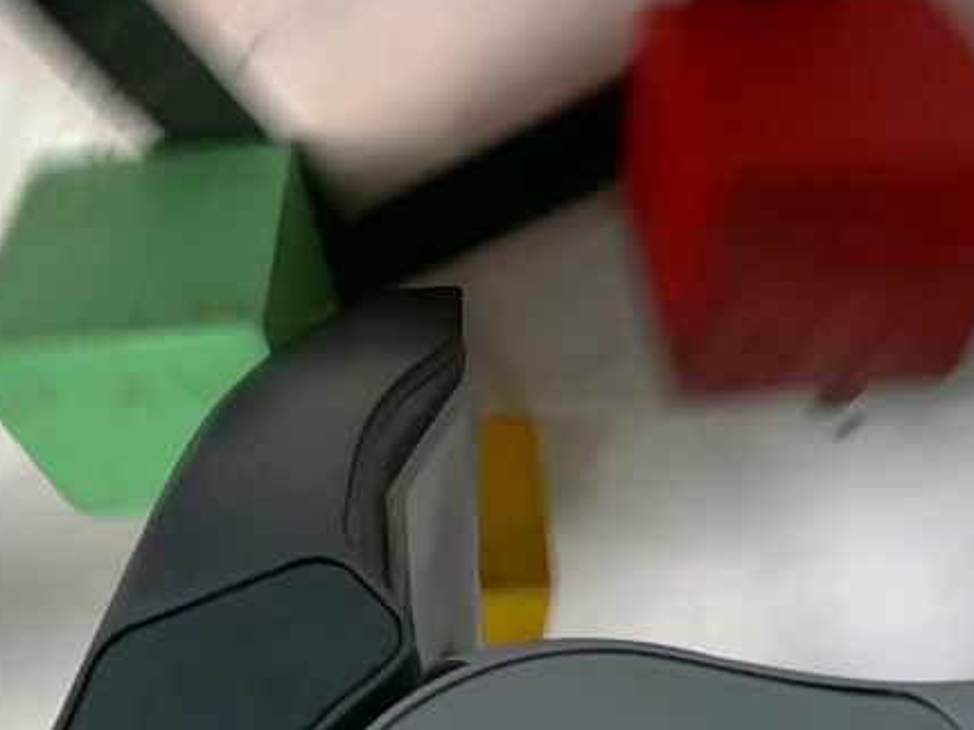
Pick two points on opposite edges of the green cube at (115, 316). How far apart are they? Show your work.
True size ≈ 5.6 cm
Edge pixels: (9, 432), (273, 145)
Apparent size = √((273 − 9)² + (432 − 145)²) = 390 px
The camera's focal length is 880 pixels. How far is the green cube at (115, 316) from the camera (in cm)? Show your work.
Distance = focal length × true size / apparent size = 880 × 5.6 / 390 = 12.6 cm
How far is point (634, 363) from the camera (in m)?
0.178
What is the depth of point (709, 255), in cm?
10.2
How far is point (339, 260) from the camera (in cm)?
15.3
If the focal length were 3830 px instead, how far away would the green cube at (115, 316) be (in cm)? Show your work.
Distance = focal length × true size / apparent size = 3830 × 5.6 / 390 = 55.0 cm
